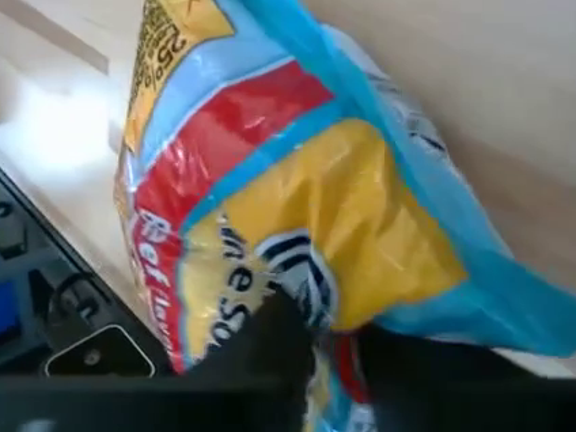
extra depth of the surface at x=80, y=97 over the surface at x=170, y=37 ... 12.7 cm.
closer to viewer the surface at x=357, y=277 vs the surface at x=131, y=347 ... The surface at x=357, y=277.
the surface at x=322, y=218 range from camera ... 7.6 cm.
